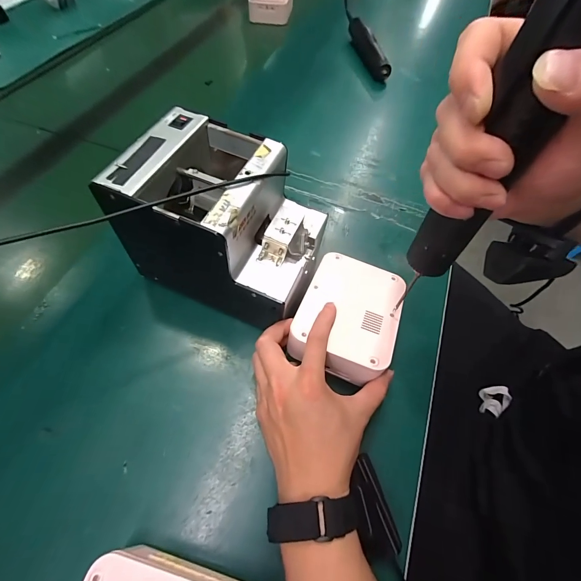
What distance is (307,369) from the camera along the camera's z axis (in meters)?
0.259

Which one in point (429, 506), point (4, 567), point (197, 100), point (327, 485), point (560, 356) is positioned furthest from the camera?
point (197, 100)

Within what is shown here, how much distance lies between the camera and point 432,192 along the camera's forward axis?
19.1 centimetres

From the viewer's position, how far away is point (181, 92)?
2.051 ft

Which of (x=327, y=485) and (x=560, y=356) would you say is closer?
(x=327, y=485)

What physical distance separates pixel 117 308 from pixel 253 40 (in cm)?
74.6

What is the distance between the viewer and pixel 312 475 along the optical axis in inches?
9.26

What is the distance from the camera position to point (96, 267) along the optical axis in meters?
0.384

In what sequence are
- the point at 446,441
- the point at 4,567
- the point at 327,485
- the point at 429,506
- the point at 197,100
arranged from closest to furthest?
the point at 327,485, the point at 4,567, the point at 429,506, the point at 446,441, the point at 197,100

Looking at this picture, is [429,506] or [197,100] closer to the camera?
[429,506]

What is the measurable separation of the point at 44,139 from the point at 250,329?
0.521 metres

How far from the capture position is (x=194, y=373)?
1.077 ft

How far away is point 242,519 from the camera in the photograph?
271mm

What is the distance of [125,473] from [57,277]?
255 millimetres

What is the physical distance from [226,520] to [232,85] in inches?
29.08

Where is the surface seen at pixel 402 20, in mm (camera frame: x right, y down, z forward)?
(393, -949, 1107)

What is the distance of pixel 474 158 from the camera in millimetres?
162

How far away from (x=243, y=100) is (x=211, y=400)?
25.00 inches

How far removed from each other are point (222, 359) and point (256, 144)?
221 mm

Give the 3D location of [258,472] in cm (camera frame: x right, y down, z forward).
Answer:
(-2.9, 16.6, 28.9)

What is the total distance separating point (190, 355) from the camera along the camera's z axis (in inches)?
13.25

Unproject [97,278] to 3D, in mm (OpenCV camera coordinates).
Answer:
(-233, -14, 380)

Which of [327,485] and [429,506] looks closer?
[327,485]
